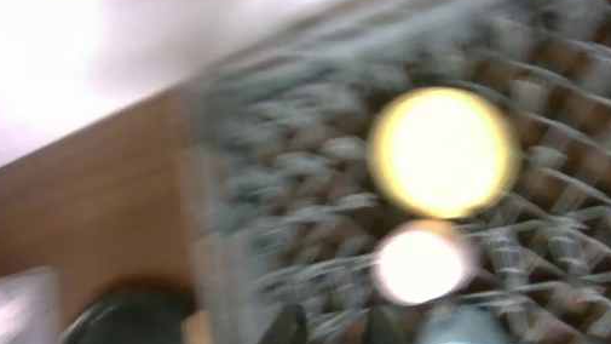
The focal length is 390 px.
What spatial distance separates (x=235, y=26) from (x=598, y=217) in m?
0.425

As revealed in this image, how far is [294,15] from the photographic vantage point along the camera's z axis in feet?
1.552

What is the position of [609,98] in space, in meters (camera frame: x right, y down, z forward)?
(0.262, -0.063, 0.320)

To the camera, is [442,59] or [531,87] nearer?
[531,87]

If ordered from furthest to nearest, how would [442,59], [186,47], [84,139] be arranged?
[84,139] > [186,47] > [442,59]

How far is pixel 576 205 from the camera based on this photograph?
0.326m

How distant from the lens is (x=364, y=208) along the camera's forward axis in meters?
0.408

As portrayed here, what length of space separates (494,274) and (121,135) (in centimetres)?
53.0

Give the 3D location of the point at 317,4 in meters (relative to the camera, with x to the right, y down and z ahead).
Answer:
(0.015, -0.194, 0.459)

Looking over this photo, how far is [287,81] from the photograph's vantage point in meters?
0.441

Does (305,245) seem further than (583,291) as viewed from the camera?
Yes

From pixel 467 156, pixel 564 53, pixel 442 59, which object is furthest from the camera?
pixel 442 59

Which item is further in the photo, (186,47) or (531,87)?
(186,47)

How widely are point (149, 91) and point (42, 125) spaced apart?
0.600ft

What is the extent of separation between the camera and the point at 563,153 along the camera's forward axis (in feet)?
1.096

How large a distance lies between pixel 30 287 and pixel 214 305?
410 millimetres

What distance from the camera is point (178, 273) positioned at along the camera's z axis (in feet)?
1.725

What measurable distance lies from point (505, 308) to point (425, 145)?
172 millimetres

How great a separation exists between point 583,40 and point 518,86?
0.064 m

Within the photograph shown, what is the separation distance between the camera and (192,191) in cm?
52.8

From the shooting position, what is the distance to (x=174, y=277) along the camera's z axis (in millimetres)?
527

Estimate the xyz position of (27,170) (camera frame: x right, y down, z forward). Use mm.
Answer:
(-466, -3, 687)

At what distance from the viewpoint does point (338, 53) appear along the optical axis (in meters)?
0.405
